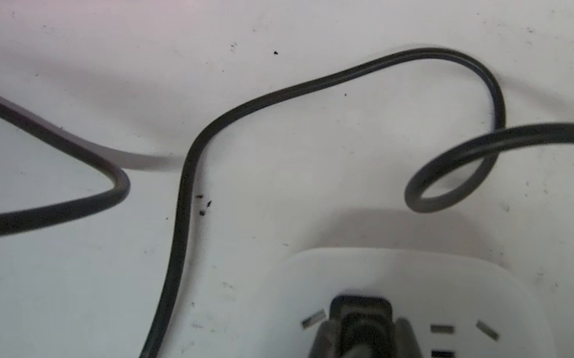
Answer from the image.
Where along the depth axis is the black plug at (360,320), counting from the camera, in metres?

Depth: 0.098 m.

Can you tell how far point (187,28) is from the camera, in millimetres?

Close to 207 mm.

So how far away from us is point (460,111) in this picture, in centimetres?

Somewhere near 17.6 cm.

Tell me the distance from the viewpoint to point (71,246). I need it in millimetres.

Roughly 174 mm.

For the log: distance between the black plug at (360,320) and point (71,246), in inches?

About 4.9 in.

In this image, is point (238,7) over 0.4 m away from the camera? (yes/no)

no

